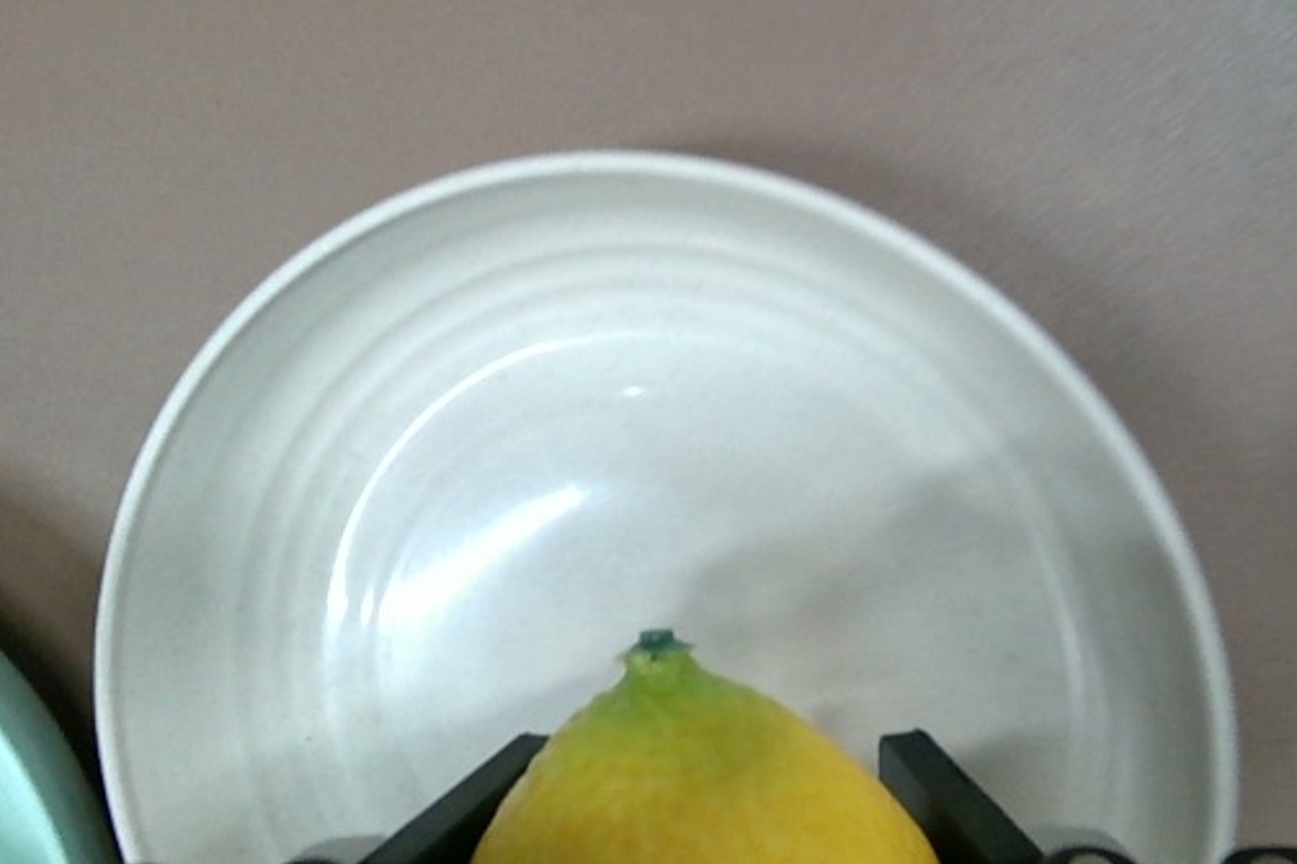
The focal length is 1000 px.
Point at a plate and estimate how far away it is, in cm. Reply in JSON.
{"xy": [565, 403], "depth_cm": 18.9}
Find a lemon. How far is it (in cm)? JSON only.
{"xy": [692, 849], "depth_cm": 10.3}
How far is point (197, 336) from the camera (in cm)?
21.3
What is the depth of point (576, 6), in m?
0.190
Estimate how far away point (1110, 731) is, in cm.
17.4
